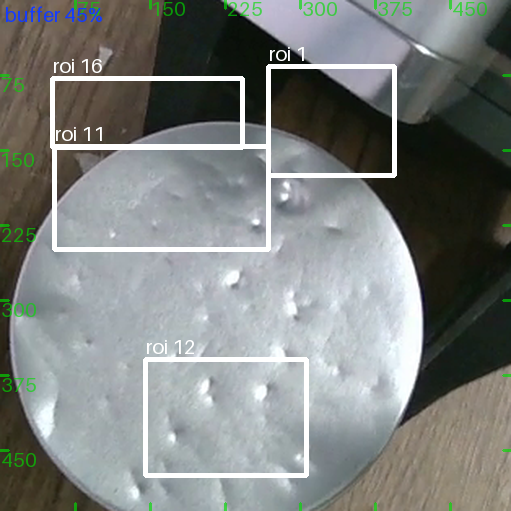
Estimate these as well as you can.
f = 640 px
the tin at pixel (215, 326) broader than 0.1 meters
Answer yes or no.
no
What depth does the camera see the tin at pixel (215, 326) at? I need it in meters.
0.127 meters
